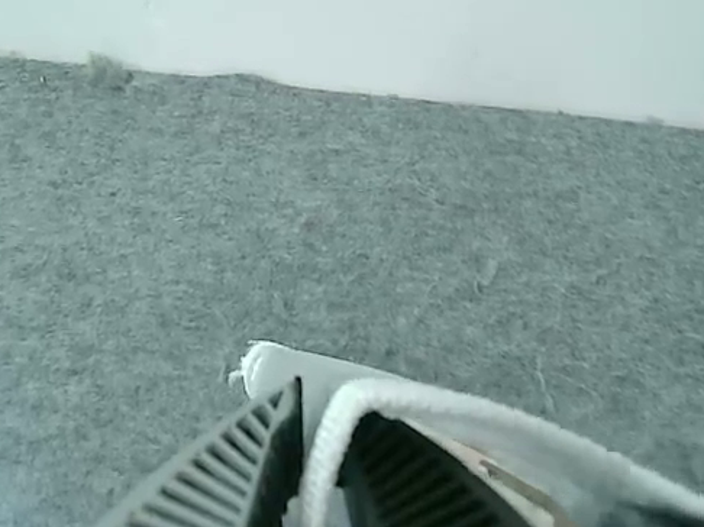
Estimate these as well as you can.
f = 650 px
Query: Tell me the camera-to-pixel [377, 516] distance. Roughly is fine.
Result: 4 inches
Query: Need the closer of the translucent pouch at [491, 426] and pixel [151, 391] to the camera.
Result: the translucent pouch at [491, 426]
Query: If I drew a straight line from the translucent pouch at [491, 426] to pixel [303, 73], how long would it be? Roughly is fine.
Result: 13 inches
